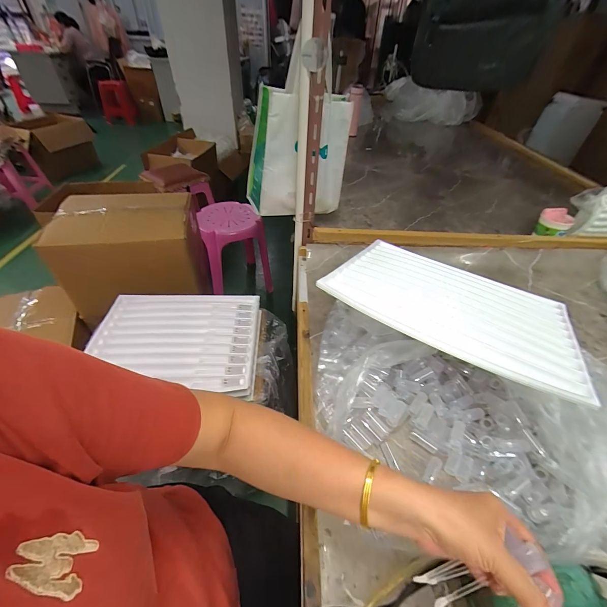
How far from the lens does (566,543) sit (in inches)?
11.48

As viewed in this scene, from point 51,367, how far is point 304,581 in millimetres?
335

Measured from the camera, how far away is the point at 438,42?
1.566 feet

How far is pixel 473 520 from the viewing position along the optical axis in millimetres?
244

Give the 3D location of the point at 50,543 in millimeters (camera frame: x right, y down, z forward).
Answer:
(-143, 135, 163)

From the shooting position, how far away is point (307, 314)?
0.625 m

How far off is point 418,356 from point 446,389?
0.069 meters

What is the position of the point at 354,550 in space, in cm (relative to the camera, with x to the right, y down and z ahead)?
(6.3, 30.5, 35.7)

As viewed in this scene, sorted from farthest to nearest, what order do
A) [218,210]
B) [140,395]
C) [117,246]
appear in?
[218,210] > [117,246] > [140,395]

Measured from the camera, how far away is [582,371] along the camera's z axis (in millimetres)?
390

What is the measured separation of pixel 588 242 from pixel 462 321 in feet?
2.209

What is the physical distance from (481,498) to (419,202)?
3.201 ft

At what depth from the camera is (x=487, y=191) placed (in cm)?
112.6

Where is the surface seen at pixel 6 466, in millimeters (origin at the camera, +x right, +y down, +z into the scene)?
(-157, 86, 153)

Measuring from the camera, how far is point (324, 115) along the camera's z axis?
1.922ft

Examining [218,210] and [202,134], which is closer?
[218,210]

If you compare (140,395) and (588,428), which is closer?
(140,395)

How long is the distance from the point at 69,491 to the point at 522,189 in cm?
147.5

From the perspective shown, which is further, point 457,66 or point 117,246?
point 117,246

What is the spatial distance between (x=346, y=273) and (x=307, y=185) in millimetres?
295

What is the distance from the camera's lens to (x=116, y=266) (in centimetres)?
103.7

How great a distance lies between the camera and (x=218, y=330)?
757 mm

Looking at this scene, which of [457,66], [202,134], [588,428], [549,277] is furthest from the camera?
[202,134]
